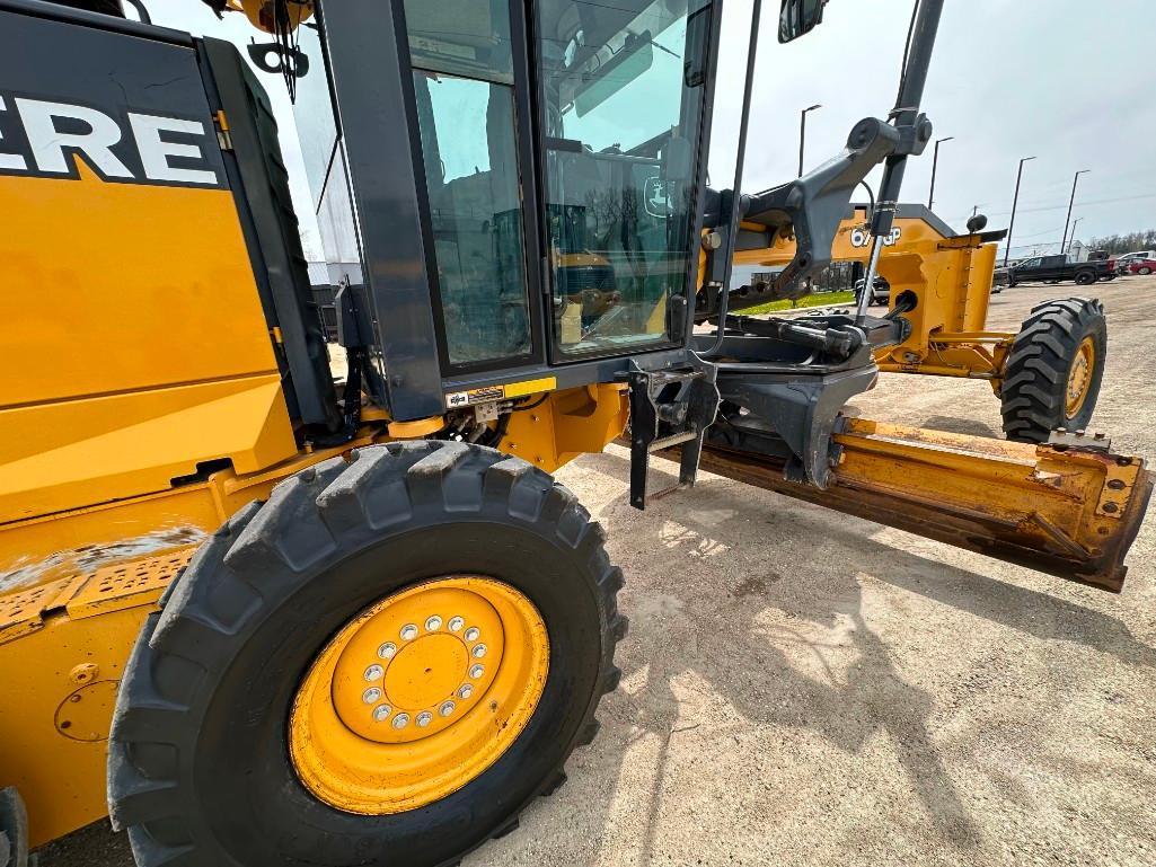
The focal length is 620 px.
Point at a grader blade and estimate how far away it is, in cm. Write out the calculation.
Pixel: (978, 494)
Edges: (704, 452), (1141, 518)
Span in the image = √((1141 − 704)² + (518 − 452)²) = 442 px
Physical span ≈ 251.7 cm
Distance = focal length × physical span ÷ span in the image = 620 × 251.7 ÷ 442 = 353.1 cm
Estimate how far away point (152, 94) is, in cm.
238.0
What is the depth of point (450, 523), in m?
2.40
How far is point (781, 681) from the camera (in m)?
3.33
